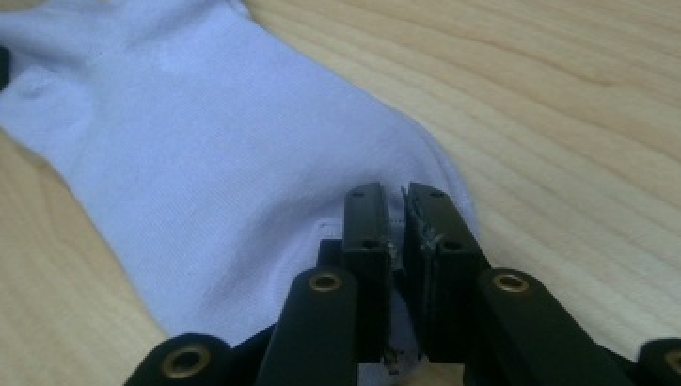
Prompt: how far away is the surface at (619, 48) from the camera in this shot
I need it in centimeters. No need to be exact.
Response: 13 cm

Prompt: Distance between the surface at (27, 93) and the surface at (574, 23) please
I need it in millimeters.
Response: 193 mm

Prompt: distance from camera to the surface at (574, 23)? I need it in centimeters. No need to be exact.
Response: 14 cm

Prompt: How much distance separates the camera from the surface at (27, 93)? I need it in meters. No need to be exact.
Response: 0.15 m

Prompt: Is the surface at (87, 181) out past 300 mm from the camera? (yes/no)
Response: No

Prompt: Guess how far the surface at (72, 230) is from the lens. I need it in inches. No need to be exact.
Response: 5 in

